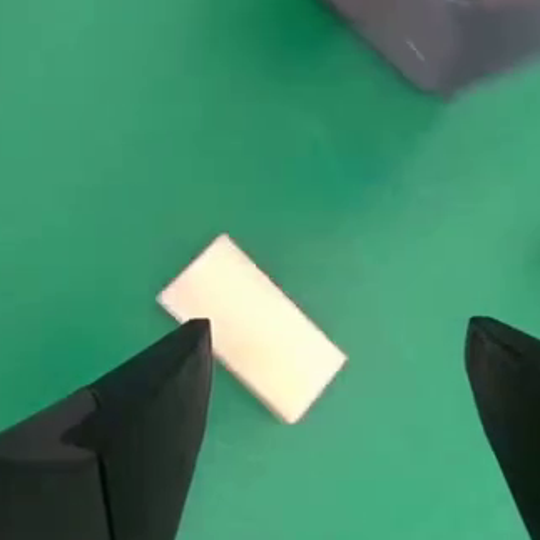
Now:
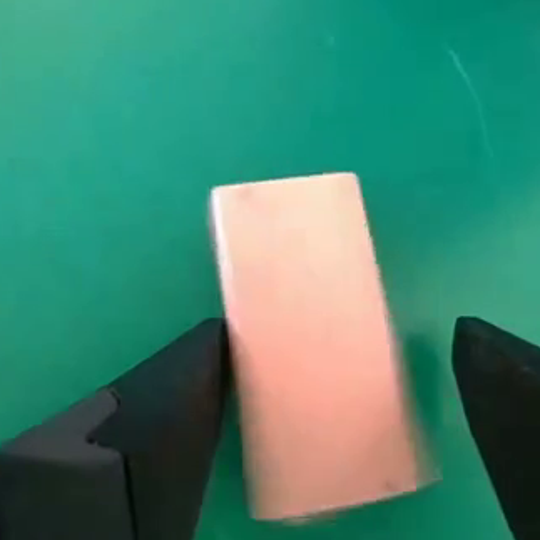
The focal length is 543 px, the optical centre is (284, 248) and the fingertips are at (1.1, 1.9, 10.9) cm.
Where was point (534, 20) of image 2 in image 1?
[348, 81]
